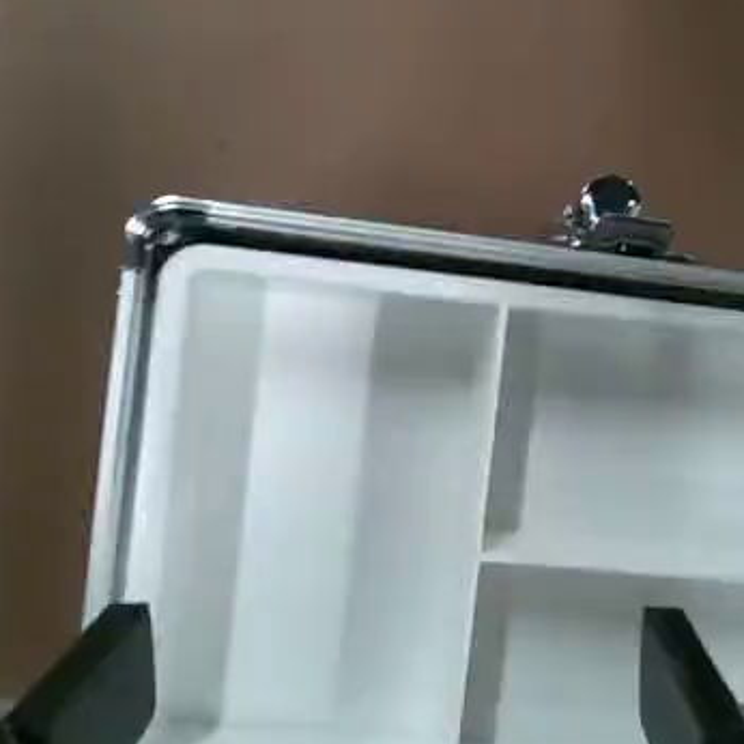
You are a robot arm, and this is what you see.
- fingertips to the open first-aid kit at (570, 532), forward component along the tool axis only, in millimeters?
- Roughly 92 millimeters ahead of the tips.
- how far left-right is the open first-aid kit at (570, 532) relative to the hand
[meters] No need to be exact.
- Just about 0.04 meters to the right.
